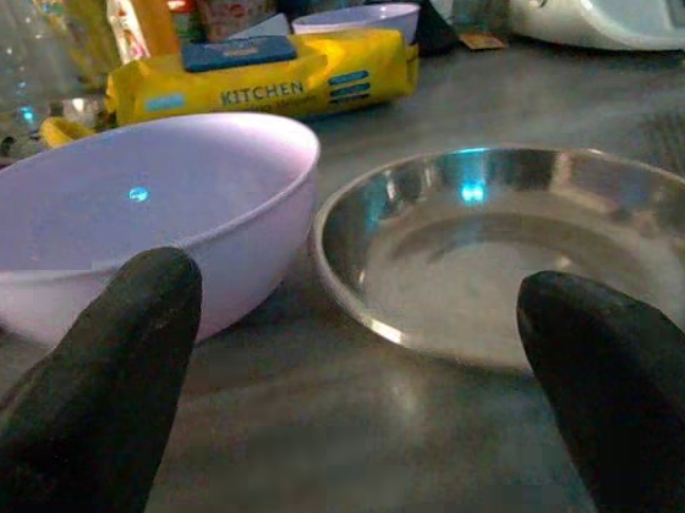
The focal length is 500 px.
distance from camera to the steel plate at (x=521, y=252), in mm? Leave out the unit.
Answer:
201
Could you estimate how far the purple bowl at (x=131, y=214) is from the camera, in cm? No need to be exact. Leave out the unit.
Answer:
22
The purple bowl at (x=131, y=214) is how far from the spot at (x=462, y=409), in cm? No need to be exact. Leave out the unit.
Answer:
16
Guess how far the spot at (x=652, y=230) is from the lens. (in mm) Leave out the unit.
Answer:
194
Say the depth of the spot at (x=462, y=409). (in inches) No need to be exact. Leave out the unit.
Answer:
6
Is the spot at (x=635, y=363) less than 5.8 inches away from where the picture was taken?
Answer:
yes
